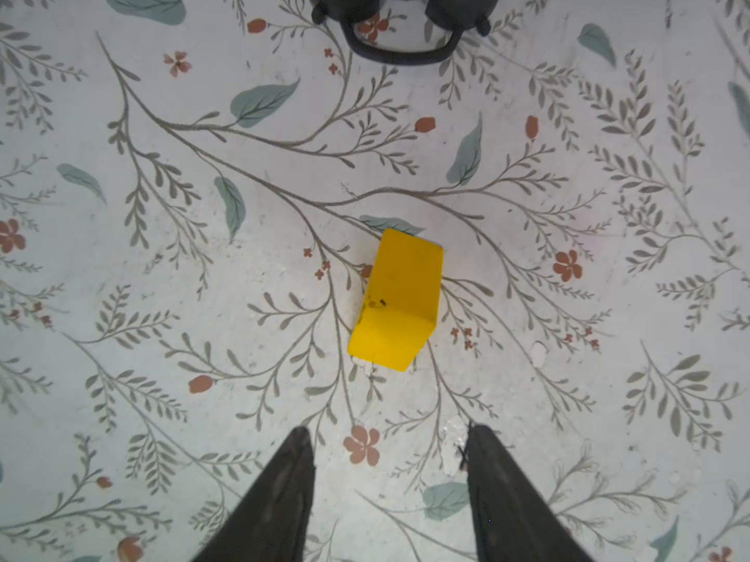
required jaw opening for the yellow block: 2.9 centimetres.
the yellow block camera distance: 13.7 centimetres.
